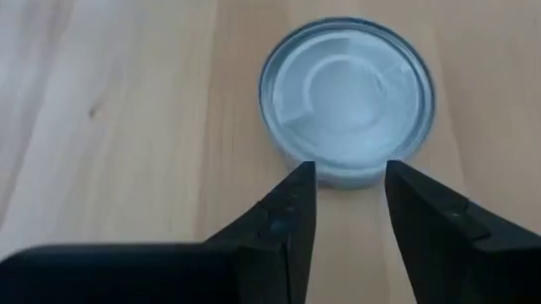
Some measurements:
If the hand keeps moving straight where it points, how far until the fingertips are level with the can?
5.6 cm
